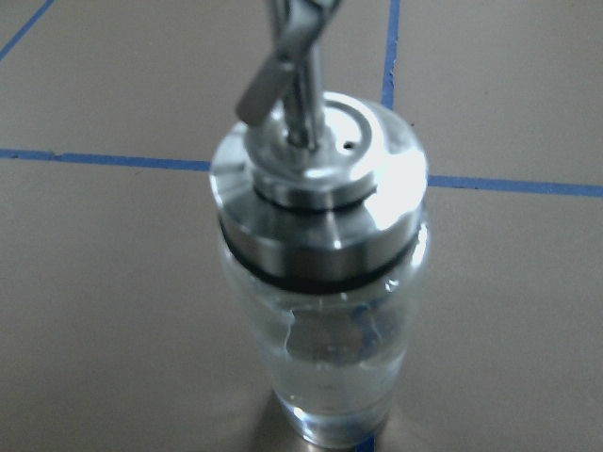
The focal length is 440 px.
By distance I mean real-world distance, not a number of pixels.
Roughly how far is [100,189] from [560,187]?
33.0 centimetres

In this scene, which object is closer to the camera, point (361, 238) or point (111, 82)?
point (361, 238)

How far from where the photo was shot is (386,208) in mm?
94

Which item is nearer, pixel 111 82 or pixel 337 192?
pixel 337 192

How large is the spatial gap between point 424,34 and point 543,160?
7.11 inches

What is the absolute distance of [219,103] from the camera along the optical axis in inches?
14.90

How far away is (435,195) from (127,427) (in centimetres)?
23.5

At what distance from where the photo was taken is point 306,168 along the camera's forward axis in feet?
0.305

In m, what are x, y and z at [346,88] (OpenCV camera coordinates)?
(0.038, -0.119, 0.379)

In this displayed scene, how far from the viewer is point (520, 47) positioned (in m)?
0.398

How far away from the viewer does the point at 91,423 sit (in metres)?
0.228

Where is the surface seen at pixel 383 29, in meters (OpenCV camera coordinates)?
(0.080, -0.192, 0.429)

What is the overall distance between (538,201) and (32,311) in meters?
0.335

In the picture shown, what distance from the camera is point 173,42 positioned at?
44.0cm

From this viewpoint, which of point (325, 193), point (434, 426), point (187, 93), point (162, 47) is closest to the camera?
point (325, 193)

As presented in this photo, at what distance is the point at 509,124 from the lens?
340 millimetres

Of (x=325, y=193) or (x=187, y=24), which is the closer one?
(x=325, y=193)

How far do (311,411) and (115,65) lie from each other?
1.271ft

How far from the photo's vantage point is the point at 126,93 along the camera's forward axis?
39.5 centimetres

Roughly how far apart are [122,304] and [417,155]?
0.226m

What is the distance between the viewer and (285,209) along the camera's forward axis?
0.094m

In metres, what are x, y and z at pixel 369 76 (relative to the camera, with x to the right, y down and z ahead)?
(0.060, -0.131, 0.386)

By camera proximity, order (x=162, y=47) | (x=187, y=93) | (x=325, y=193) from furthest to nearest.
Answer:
(x=162, y=47)
(x=187, y=93)
(x=325, y=193)
